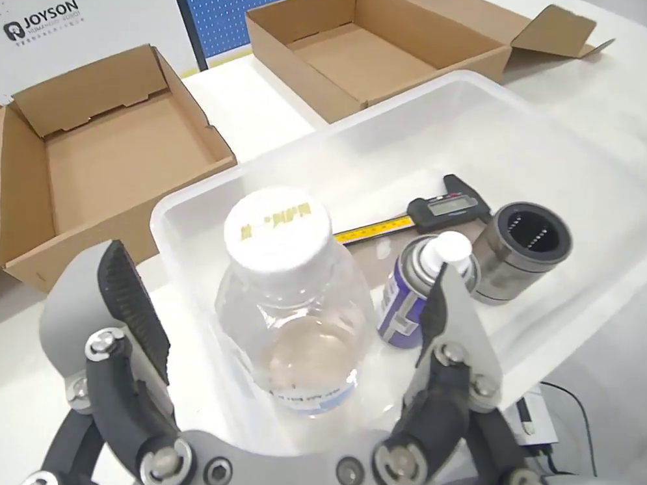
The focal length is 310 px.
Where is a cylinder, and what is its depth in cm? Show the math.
Position in the image: (523, 257)
Edge pixels: (489, 221), (535, 281)
Span in pixels = sqrt((535 - 489)^2 + (281 - 221)^2) = 76 px
Real span ≈ 4.8 cm
Distance from the camera = focal length * real span / span in pixels = 310 * 4.8 / 76 = 19.6 cm
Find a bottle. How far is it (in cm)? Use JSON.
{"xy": [411, 280], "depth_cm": 16.0}
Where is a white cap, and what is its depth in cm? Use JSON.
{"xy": [451, 247], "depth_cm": 14.5}
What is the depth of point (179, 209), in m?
0.217
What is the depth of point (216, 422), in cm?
22.5
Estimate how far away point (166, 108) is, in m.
0.457
